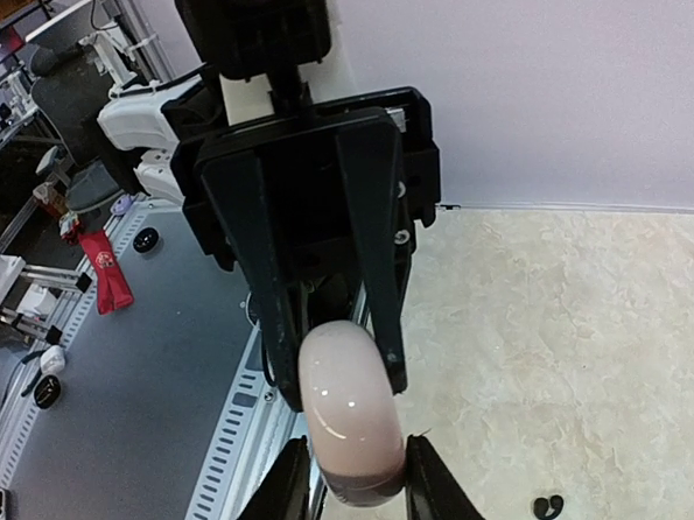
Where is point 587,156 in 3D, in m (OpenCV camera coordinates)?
(0.312, -0.132, 0.440)

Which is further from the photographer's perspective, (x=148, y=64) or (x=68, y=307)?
(x=68, y=307)

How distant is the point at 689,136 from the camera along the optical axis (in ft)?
1.187

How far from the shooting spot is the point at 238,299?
1.645 ft

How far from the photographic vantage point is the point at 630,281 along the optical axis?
0.370m

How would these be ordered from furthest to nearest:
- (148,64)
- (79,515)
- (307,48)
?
(148,64) → (79,515) → (307,48)

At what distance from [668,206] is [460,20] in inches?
16.18

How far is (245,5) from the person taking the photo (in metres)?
0.090

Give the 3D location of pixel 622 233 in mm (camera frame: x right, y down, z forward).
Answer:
(340, -31, 411)

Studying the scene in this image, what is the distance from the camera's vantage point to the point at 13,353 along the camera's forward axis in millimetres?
557

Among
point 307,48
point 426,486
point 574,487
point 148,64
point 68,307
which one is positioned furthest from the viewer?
point 68,307

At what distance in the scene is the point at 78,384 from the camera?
0.472 metres

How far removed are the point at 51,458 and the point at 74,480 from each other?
0.213 feet

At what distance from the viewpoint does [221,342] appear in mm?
463

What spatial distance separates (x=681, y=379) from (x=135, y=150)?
628 millimetres

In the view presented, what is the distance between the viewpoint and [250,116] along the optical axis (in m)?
0.148

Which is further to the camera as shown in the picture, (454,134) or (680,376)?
(454,134)

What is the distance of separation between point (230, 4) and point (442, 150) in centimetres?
44.4

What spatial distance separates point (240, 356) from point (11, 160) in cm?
355.7

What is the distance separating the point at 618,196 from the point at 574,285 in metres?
0.194

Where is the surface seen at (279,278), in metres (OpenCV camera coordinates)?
(-0.018, 0.005, 0.104)

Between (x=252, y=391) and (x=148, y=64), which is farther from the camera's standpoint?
(x=148, y=64)

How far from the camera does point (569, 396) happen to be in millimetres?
321
